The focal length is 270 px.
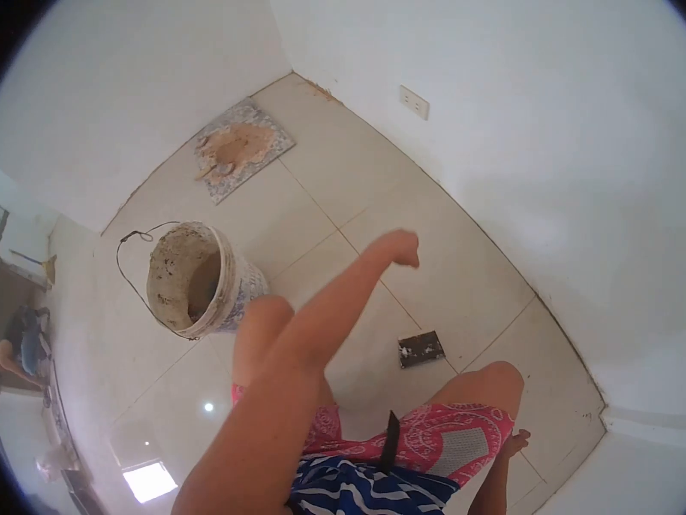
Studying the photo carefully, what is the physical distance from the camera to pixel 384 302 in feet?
2.580

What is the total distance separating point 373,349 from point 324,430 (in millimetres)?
369

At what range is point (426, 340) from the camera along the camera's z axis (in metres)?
0.718

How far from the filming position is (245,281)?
0.667 m

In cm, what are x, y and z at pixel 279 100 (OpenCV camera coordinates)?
(-35.0, -83.7, 120.1)

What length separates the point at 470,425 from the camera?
327 mm

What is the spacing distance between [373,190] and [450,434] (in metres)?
0.766

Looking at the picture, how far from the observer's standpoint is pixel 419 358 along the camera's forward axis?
27.73 inches

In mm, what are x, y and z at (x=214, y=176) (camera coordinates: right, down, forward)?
(-589, -371, 1066)

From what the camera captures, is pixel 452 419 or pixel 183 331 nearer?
pixel 452 419

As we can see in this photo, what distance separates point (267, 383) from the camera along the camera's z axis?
246mm

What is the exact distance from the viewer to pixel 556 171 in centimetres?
76.8

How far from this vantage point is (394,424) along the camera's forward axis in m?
0.410

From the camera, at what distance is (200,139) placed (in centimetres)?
118.7

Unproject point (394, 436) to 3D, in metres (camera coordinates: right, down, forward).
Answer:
(0.082, 0.300, 0.365)

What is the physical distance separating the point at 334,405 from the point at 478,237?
0.682 m

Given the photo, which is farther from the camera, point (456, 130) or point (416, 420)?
point (456, 130)

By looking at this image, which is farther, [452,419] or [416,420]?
[416,420]

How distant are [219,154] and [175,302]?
762 millimetres

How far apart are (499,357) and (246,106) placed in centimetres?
160.7

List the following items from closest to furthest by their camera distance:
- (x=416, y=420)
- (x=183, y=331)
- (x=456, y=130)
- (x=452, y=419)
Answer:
(x=452, y=419)
(x=416, y=420)
(x=183, y=331)
(x=456, y=130)

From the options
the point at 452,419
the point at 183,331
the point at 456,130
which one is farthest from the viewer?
the point at 456,130

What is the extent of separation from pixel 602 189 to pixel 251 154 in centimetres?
153.4
